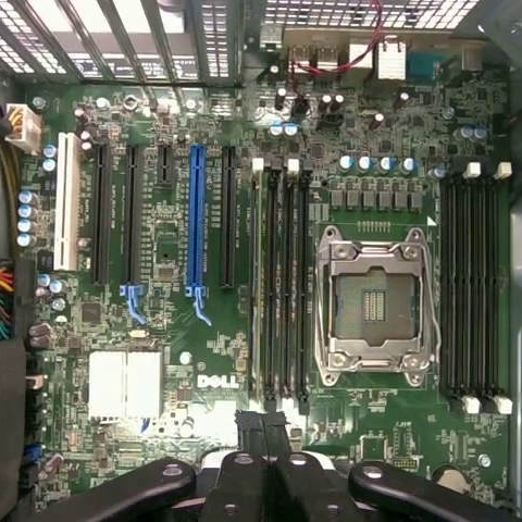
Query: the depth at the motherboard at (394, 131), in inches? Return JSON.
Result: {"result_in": 11.2}
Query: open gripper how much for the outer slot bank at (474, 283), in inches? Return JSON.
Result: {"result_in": 1.5}
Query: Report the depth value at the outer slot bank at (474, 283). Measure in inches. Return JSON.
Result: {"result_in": 11.0}
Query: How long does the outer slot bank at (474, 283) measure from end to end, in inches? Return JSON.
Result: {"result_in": 5.4}
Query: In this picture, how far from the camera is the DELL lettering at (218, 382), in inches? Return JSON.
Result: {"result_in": 10.9}
